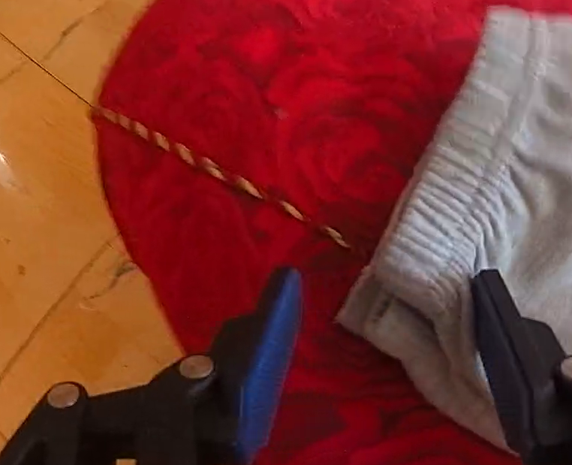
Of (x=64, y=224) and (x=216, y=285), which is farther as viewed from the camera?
(x=64, y=224)

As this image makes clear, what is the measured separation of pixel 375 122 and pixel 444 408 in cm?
10.1

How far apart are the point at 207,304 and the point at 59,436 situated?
98mm

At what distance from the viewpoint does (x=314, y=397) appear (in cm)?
14.0

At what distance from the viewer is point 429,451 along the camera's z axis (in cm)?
12.7

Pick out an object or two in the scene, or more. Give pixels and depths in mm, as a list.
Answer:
- red rose-patterned bedspread (372, 38): 182 mm

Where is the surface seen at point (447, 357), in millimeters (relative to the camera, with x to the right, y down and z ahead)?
(45, 38, 124)

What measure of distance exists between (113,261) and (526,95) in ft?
2.003

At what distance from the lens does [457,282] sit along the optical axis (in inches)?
4.65

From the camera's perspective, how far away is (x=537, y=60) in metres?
0.131

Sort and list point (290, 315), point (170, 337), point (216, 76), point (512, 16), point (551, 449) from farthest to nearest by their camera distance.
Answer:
point (170, 337)
point (216, 76)
point (512, 16)
point (290, 315)
point (551, 449)

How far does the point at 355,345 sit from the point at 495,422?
5.0 centimetres

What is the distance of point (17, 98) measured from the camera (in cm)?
79.1

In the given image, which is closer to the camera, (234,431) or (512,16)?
(234,431)

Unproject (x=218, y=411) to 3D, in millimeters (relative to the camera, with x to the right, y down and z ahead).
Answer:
(-13, 31, 76)

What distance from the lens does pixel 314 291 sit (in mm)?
147

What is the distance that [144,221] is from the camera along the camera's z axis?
193 mm

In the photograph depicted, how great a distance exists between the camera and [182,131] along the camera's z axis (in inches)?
7.02
